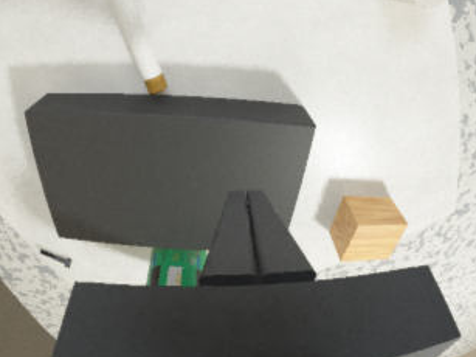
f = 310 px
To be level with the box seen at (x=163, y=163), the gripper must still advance 5.1 centimetres.
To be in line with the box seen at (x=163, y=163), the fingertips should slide 4.6 centimetres to the left.
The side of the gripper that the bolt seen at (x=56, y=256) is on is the left.
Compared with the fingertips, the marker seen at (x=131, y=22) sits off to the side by 6.2 centimetres to the left.
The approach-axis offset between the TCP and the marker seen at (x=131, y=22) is 7.6 centimetres.
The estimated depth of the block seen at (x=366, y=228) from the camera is 22.2 centimetres.
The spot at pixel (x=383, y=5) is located 15.5 centimetres from the end effector's fingertips.
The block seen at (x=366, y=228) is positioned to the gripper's right.
